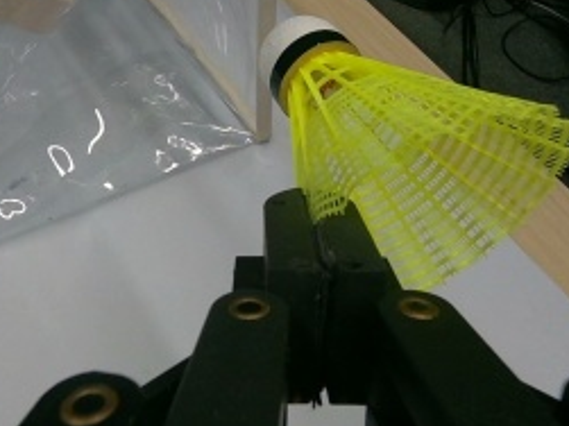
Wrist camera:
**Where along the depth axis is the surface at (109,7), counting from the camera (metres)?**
0.387 metres

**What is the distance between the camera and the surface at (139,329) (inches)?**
10.2 inches

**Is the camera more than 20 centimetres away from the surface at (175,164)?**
yep

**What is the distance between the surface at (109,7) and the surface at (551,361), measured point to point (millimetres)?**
397 millimetres

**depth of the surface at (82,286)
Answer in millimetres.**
265 millimetres

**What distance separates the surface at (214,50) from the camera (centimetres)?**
37.5 centimetres

